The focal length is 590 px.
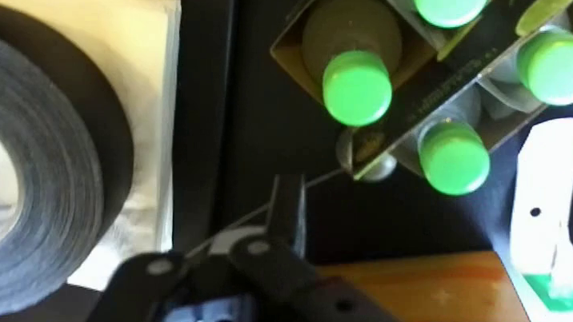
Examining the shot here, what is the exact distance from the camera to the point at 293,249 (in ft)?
0.417

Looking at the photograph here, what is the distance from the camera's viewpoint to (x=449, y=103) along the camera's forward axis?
0.230 m

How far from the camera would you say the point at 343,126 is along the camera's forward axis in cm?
39.6

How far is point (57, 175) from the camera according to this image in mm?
281

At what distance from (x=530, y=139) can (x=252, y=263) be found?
12.54 inches

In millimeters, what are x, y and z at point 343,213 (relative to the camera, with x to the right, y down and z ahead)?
(42, 38, 425)

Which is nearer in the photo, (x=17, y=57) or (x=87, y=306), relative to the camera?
(x=17, y=57)

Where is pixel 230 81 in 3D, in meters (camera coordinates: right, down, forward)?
(-0.034, -0.049, 0.365)

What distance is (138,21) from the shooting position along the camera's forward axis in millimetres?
296

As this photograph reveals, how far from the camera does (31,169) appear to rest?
0.281 meters

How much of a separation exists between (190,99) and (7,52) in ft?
0.379

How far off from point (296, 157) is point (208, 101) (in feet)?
0.270

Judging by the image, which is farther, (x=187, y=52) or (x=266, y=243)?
(x=187, y=52)

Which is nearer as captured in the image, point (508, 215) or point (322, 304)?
point (322, 304)

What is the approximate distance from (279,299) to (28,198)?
0.222m

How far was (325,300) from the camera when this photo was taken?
96 millimetres

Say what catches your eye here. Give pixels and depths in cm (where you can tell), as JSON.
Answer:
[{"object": "tape", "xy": [48, 177], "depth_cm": 28.2}, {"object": "box", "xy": [448, 77], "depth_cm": 22.2}, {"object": "bottle", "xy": [356, 58]}]

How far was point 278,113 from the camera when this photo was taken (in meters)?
0.397
